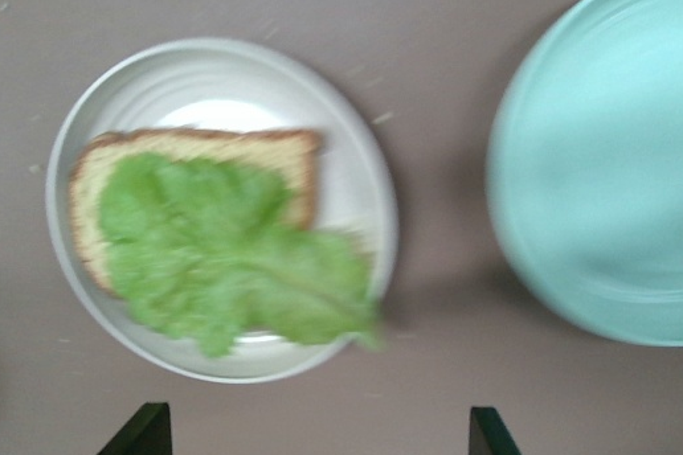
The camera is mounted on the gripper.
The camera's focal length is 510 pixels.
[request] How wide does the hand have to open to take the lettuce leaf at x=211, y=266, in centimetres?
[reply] 9.6 cm
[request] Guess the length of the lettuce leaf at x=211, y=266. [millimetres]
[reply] 151 mm
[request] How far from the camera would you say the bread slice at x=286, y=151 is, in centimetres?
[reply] 28.1 cm
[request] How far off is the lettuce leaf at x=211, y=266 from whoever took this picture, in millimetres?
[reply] 287 mm
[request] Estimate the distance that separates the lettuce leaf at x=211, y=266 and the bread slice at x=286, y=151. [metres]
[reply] 0.077 m
